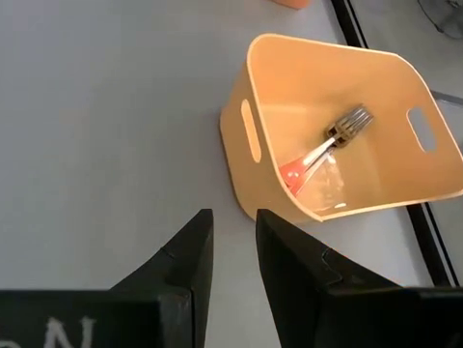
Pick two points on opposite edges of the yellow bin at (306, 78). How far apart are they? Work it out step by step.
Physical span: about 16.1 cm
Opposite edges: (324, 44), (355, 213)
Apparent span = sqrt((355 - 324)^2 + (213 - 44)^2) = 172 px
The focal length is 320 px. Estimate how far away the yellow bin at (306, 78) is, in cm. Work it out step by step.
Distance = focal length * physical span / apparent span = 320 * 16.1 / 172 = 30.0 cm
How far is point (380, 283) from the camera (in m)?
0.062
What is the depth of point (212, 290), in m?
0.229
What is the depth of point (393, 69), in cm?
30.6
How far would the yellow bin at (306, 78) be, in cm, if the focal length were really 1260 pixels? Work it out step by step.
Distance = focal length * physical span / apparent span = 1260 * 16.1 / 172 = 117.9 cm
